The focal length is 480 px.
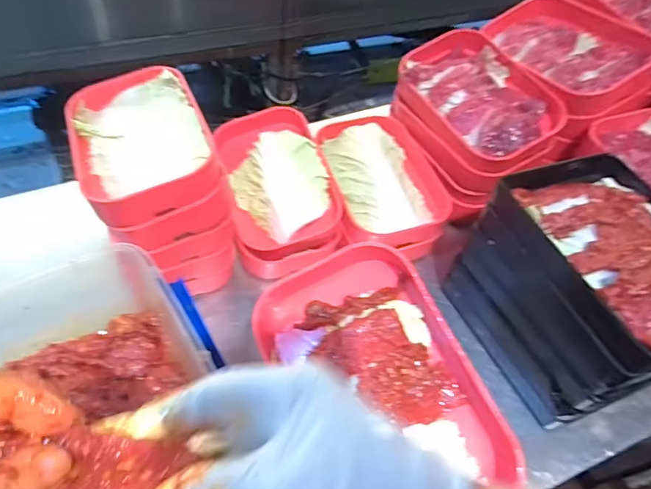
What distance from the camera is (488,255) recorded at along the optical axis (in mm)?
489

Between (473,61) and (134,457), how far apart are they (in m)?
0.60

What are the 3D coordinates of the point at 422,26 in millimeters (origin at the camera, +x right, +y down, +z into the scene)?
(295, -680, 1569)

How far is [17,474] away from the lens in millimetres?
148

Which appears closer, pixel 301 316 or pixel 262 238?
pixel 301 316

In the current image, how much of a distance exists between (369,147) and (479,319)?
0.790 feet

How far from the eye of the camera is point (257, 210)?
565 mm

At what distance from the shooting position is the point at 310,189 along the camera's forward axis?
1.811ft

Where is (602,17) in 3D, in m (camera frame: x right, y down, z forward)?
(0.324, -0.269, 0.622)

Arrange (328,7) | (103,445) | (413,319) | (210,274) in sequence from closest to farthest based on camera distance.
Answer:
(103,445), (413,319), (210,274), (328,7)

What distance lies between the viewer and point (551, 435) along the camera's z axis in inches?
19.14

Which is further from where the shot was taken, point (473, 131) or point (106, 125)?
point (473, 131)

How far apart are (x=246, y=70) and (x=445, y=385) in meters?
1.20

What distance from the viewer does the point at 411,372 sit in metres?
0.33

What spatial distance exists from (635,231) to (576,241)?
0.151 ft

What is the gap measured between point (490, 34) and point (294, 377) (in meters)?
0.61

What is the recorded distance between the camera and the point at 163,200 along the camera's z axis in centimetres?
40.6

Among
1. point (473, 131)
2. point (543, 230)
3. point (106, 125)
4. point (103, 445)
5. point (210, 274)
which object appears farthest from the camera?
point (473, 131)

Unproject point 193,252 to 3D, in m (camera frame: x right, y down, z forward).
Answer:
(-0.132, 0.008, 0.461)

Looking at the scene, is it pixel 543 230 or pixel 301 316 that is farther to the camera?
pixel 543 230

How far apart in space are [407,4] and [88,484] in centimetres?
202.2

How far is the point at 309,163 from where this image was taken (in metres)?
0.57

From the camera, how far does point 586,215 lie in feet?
1.41
